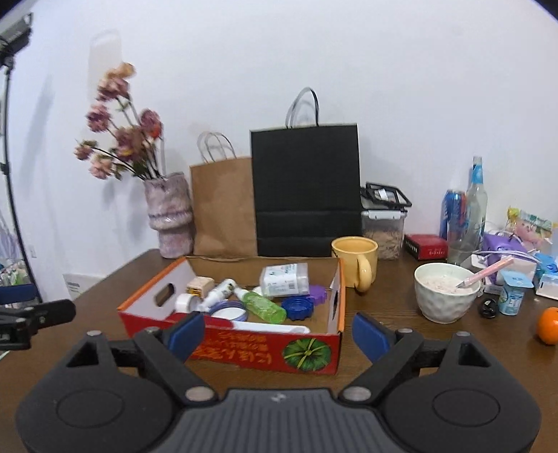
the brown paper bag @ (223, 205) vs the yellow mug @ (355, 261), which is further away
the brown paper bag
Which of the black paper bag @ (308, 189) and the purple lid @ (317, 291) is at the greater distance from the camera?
the black paper bag
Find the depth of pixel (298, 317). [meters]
0.41 m
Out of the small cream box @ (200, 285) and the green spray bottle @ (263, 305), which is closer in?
the green spray bottle
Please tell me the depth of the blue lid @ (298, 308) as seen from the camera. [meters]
0.42 m
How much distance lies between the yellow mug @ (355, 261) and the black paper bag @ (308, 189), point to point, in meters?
0.21 m
